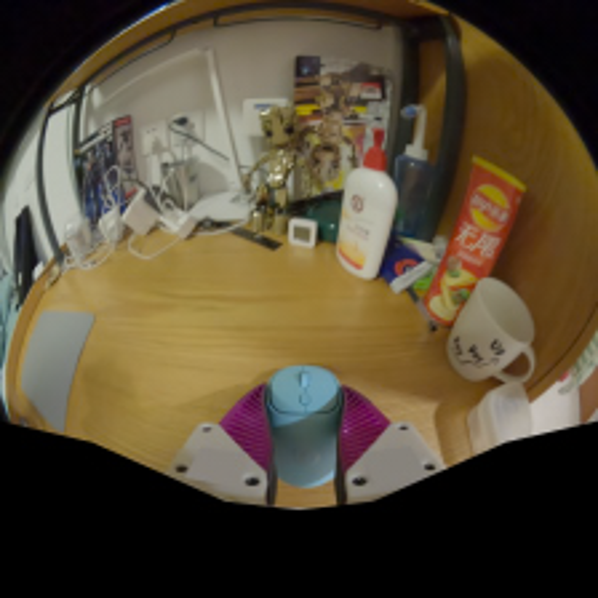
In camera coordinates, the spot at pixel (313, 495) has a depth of 0.138 m.
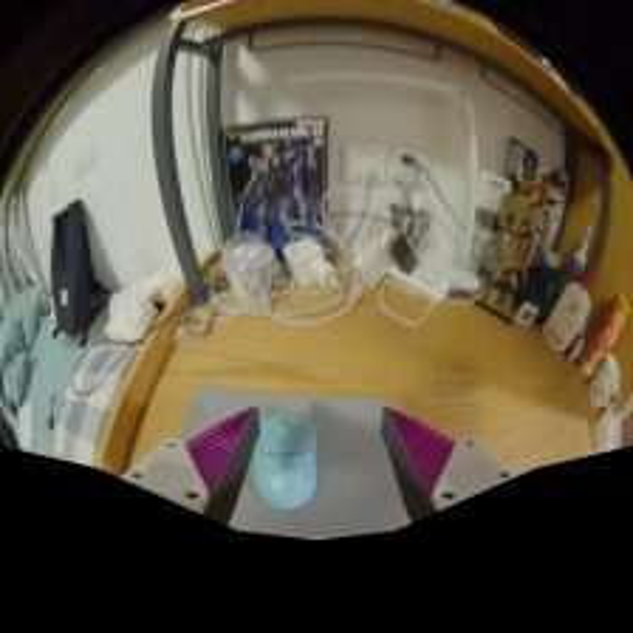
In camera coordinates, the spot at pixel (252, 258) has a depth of 0.386 m.
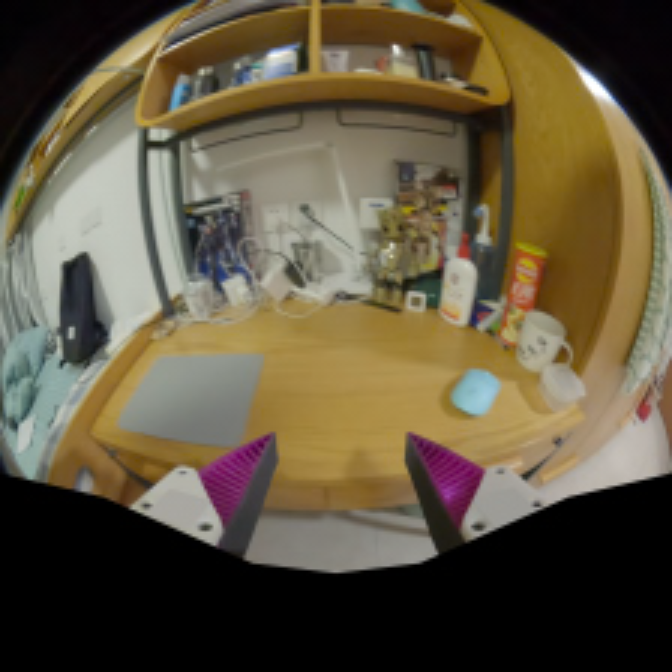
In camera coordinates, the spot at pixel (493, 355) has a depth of 0.456 m.
